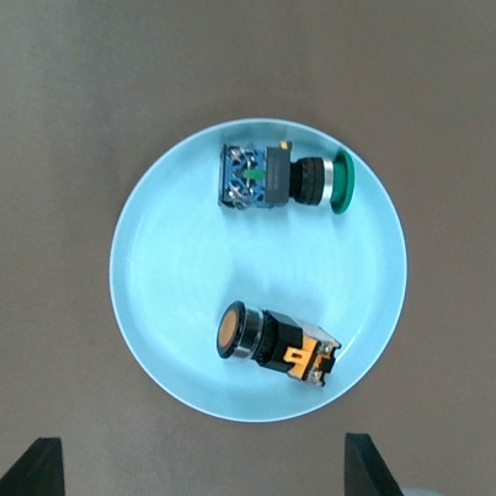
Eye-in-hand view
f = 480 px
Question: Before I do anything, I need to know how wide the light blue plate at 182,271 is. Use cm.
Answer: I'd put it at 18.4 cm.

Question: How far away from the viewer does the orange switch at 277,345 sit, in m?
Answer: Around 0.270 m.

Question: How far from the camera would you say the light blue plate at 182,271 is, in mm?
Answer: I'd say 296 mm.

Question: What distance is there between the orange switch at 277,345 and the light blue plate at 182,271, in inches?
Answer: Best guess: 2.9 in.

